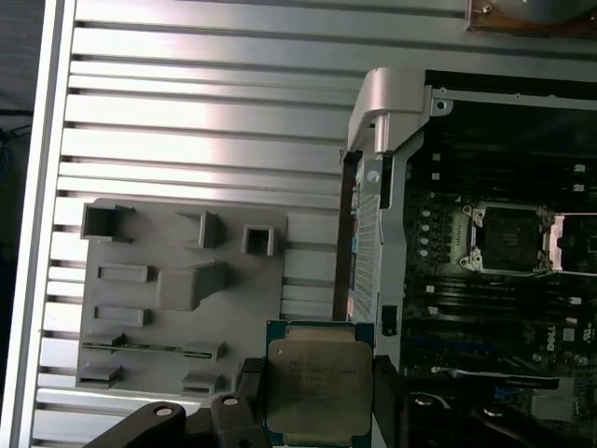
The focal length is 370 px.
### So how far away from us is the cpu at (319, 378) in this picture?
Roughly 14.9 cm.

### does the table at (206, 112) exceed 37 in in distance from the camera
No.

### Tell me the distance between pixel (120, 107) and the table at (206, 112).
Roughly 10.0 cm.

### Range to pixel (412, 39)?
Roughly 42.1 cm.

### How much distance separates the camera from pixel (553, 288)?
Roughly 38.3 cm.

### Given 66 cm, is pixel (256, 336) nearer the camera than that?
Yes.

